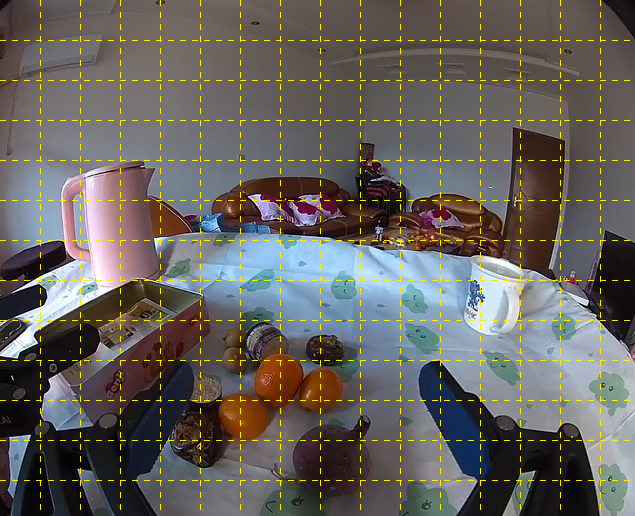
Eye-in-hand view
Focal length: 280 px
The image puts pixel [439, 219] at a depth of 322 centimetres.
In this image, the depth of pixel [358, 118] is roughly 436 centimetres.
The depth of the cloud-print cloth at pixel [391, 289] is 45 centimetres.
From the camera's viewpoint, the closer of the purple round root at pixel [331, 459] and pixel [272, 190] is the purple round root at pixel [331, 459].
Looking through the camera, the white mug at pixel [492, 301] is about 32 centimetres away.
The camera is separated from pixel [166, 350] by 24 centimetres.
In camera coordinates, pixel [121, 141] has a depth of 183 centimetres.
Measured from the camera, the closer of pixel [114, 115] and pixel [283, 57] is pixel [114, 115].
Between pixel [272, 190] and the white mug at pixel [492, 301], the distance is 290 centimetres.
